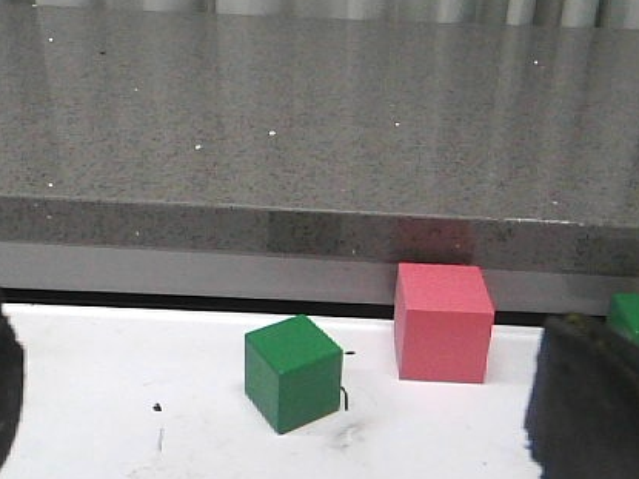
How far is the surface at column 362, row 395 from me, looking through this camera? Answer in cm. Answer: Its depth is about 53 centimetres.
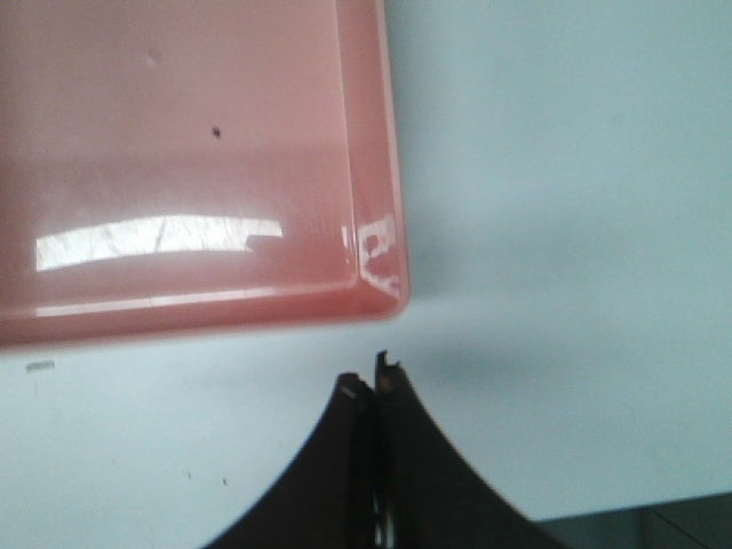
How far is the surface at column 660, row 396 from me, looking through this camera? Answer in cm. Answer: Its depth is about 38 centimetres.
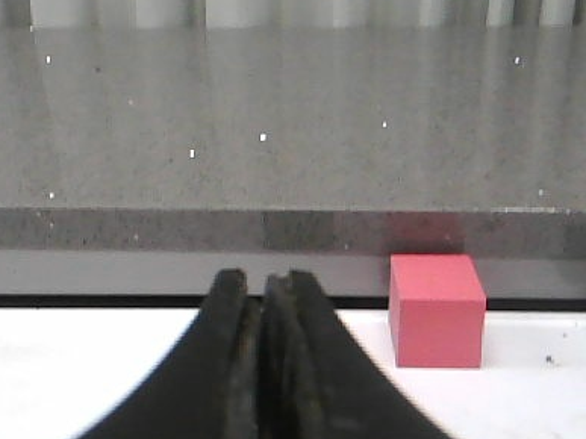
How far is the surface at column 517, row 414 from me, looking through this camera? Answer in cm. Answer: Its depth is about 51 centimetres.
